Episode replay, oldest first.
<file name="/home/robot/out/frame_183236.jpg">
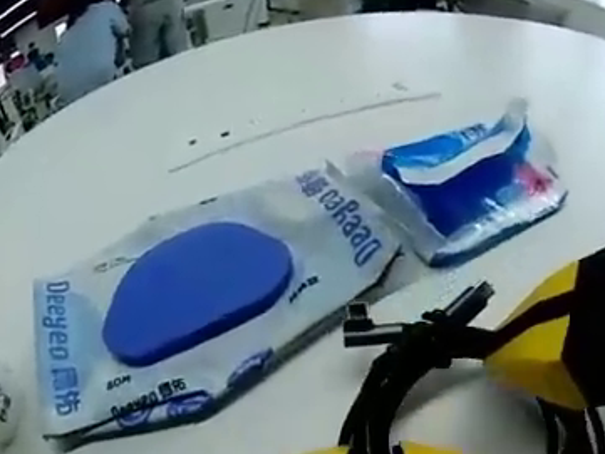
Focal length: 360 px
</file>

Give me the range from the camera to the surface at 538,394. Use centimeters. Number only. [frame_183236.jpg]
8.9

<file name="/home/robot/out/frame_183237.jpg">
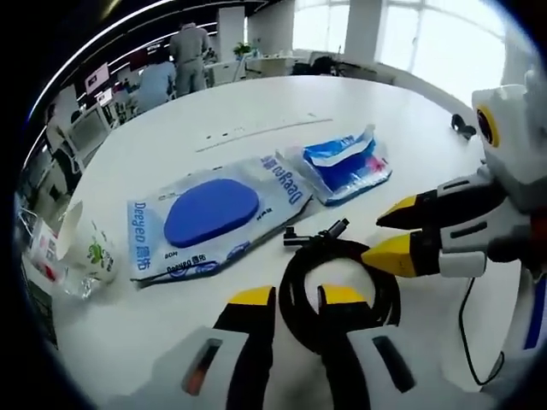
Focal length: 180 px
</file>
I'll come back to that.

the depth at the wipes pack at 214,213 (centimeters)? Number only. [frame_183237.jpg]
17.7

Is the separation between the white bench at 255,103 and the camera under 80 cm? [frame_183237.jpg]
yes

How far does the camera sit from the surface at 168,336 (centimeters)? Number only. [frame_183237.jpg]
10.5

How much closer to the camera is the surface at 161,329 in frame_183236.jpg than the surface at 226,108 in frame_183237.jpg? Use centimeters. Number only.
25.0

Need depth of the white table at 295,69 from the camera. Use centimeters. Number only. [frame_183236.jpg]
46.9

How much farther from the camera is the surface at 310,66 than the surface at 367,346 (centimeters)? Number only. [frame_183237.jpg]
180.2

